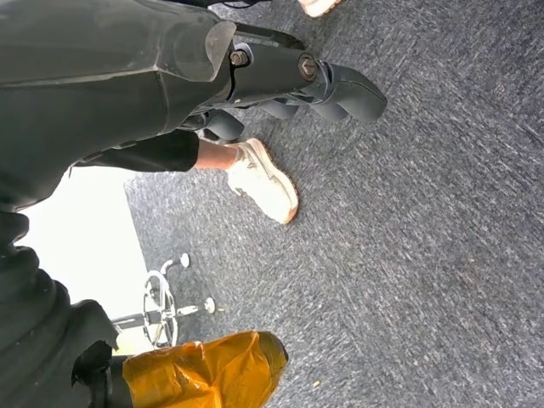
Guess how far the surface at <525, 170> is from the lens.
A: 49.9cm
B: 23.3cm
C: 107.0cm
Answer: A: 49.9cm
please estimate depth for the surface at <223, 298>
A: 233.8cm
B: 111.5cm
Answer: B: 111.5cm
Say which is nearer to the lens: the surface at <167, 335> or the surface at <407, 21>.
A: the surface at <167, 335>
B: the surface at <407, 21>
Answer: B: the surface at <407, 21>
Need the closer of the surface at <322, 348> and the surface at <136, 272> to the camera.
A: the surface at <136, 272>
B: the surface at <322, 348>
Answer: B: the surface at <322, 348>
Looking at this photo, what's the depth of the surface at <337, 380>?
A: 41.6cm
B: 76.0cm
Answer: B: 76.0cm
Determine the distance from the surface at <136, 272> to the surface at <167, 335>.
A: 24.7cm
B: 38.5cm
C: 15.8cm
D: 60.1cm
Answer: B: 38.5cm
